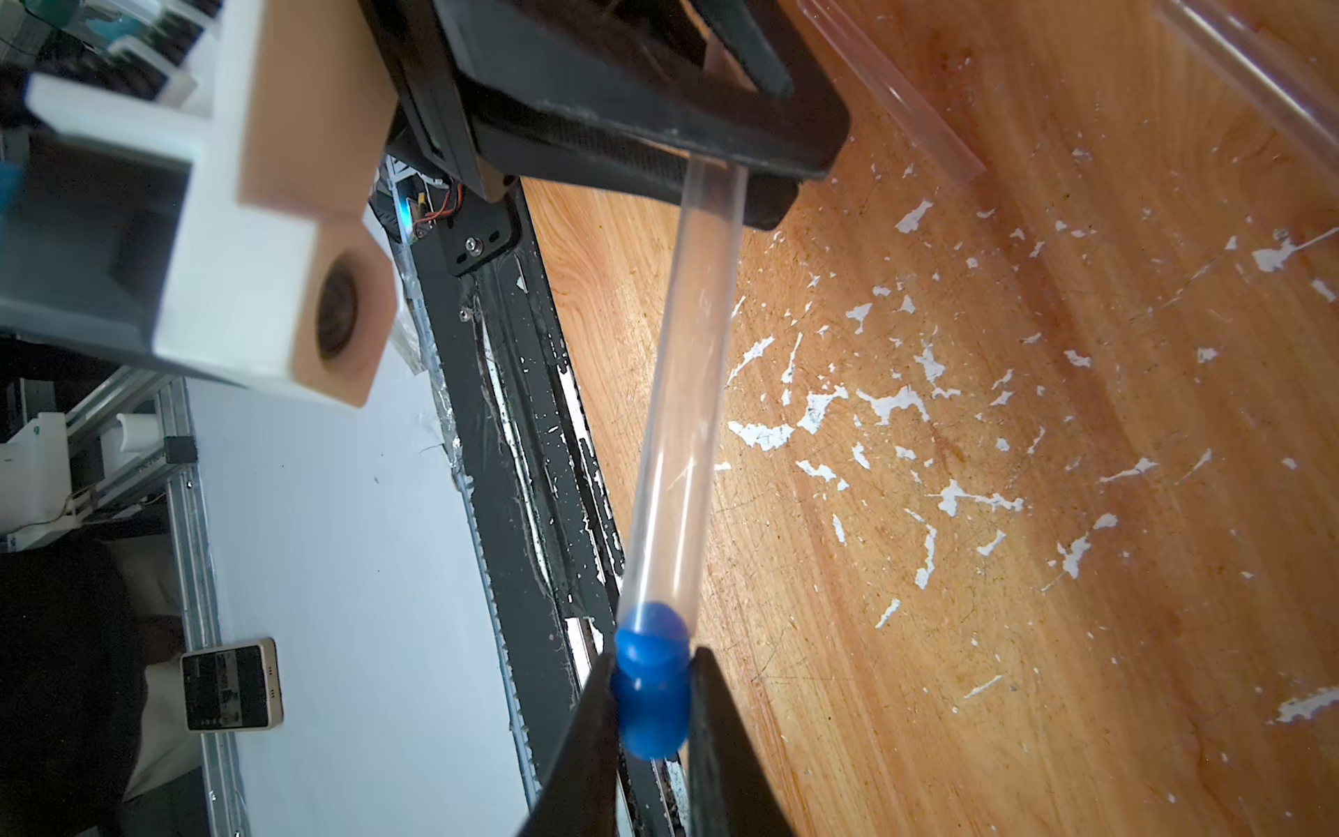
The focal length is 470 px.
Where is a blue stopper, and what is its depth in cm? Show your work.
Pixel: (653, 681)
Endpoints: (613, 682), (689, 681)
Span in pixels = sqrt((689 - 613)**2 + (682 - 681)**2) = 76 px
Real span ~ 1.3 cm
Depth = focal length * real span / span in pixels = 470 * 1.3 / 76 = 8.0 cm
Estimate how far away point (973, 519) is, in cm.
24.2
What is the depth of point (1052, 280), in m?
0.232
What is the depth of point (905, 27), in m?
0.261
